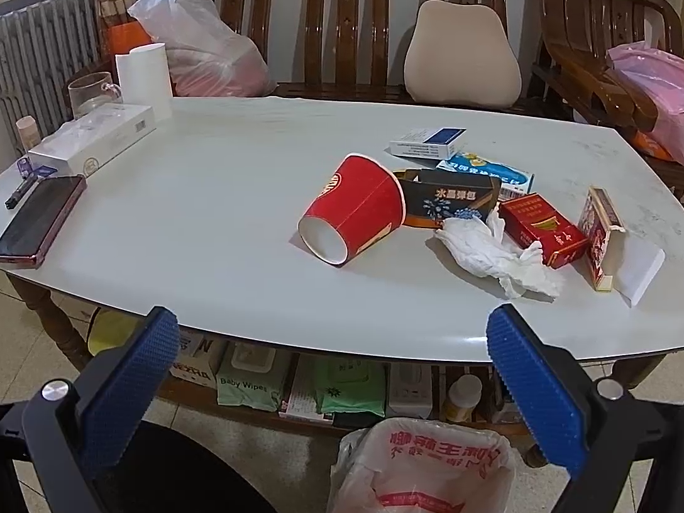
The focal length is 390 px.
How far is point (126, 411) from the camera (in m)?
0.073
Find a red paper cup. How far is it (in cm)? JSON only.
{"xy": [354, 217], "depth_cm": 31.8}
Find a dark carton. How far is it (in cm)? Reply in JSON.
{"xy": [452, 200], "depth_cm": 35.4}
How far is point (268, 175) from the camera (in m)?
0.464
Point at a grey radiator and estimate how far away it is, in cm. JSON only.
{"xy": [39, 52], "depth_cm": 94.3}
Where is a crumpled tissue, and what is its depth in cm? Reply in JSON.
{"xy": [499, 257], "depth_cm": 29.1}
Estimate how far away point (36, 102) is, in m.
0.984
